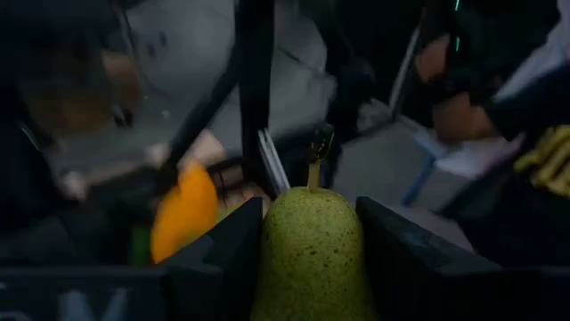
How far into the scene is the spot at pixel <288, 133>, counting from the camera? I need it in millimeters. Just the number.
Answer:
620
So how far away from us is the spot at pixel <501, 104> in this picture? I need it in millimeters. Just the number.
Answer:
722
checking depth order, the spot at pixel <301, 127> or the spot at pixel <329, 273> nearer the camera?
Answer:
spot at pixel <329, 273>
